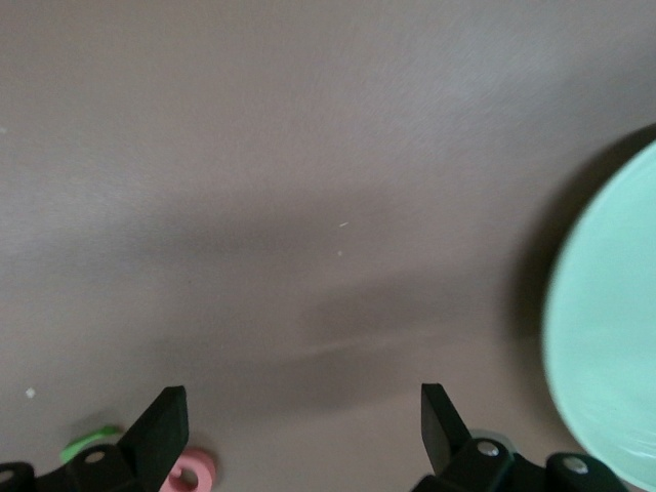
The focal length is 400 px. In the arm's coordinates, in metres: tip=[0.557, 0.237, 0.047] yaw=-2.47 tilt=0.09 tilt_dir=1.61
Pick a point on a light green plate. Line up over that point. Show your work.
Light green plate: pixel (600, 315)
Spot straight below the gripper: (314, 340)
Gap right in the picture ≈ 0.148 m
Gap up in the picture ≈ 0.015 m
Picture right, in the arm's axes = (cos(yaw), sin(yaw)) = (cos(-2.47), sin(-2.47)) = (-0.783, -0.622)
Picture up, in the arm's axes = (-sin(yaw), cos(yaw)) = (0.622, -0.783)
Move = gap right × picture right + gap up × picture up = 0.148 × (-0.783, -0.622) + 0.015 × (0.622, -0.783) = (-0.107, -0.104) m
New position = tip + move = (0.557, 0.237) + (-0.107, -0.104) = (0.450, 0.133) m
Distance to move = √((-0.107)² + (-0.104)²) = 0.149 m
Already lined up (within 0.02 m)? 0.149 ≥ 0.02, so no
